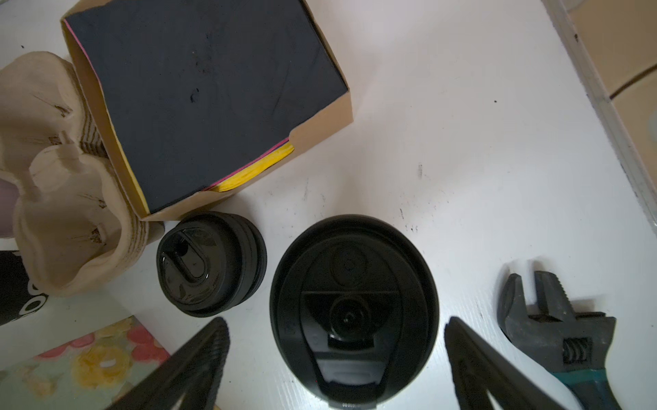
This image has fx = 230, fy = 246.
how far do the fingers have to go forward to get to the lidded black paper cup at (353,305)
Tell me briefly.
Close to 1.3 cm.

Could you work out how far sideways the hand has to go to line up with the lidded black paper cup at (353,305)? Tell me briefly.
That's 0.9 cm right.

